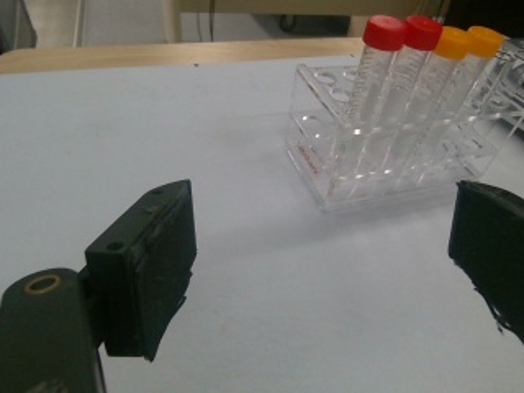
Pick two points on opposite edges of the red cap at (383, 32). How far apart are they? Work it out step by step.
Actual span ≈ 1.9 cm
Opposite edges: (367, 27), (403, 39)
Apparent span = √((403 - 367)² + (39 - 27)²) = 38 px
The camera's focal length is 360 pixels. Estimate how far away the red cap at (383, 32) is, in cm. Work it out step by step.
Depth = focal length × actual span / apparent span = 360 × 1.9 / 38 = 18.0 cm
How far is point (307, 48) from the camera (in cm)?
50.8
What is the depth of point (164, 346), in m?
0.177
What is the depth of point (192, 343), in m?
0.180
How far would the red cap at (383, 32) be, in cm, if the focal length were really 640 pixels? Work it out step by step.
Depth = focal length × actual span / apparent span = 640 × 1.9 / 38 = 32.0 cm
